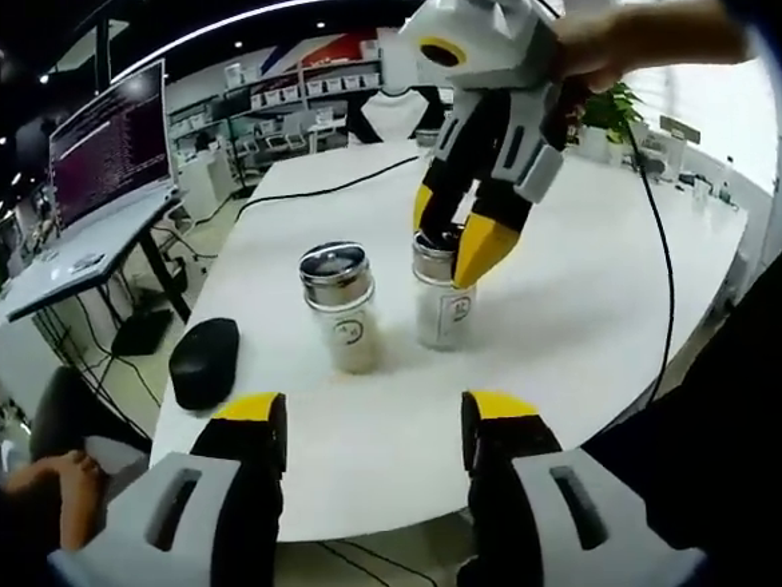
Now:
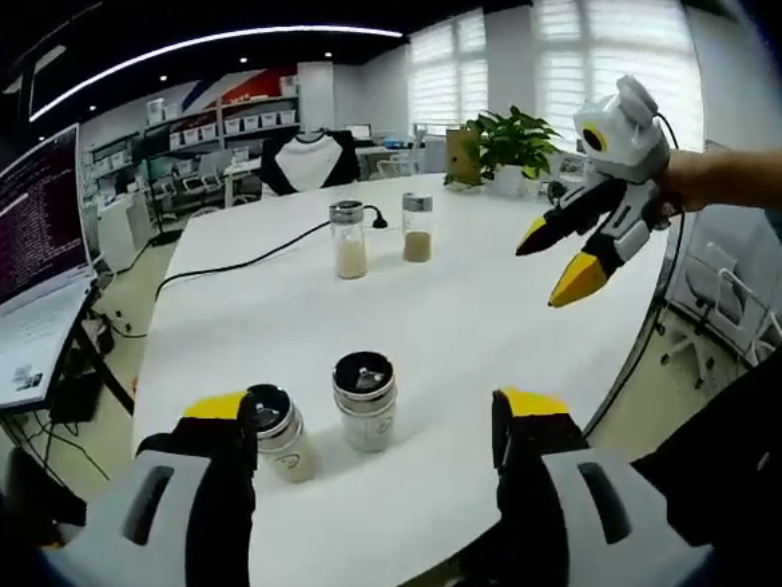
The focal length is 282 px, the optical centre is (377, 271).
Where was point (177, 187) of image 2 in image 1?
[259, 145]
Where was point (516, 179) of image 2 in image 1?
[601, 144]
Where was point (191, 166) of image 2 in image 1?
[274, 125]
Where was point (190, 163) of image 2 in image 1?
[272, 123]
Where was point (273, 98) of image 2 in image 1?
[355, 61]
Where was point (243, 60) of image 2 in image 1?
[321, 25]
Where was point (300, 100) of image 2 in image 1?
[383, 64]
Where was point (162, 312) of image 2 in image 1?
[239, 228]
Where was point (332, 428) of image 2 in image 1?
[400, 324]
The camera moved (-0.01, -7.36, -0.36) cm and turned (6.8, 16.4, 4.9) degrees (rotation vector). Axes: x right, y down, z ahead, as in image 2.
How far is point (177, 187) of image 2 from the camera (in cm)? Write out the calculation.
In image 1: (259, 145)
Lens distortion: too large to triangulate
Depth ≈ 351.0 cm
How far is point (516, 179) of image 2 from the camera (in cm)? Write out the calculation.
In image 1: (601, 144)
Lens distortion: too large to triangulate
Depth ≈ 95.3 cm
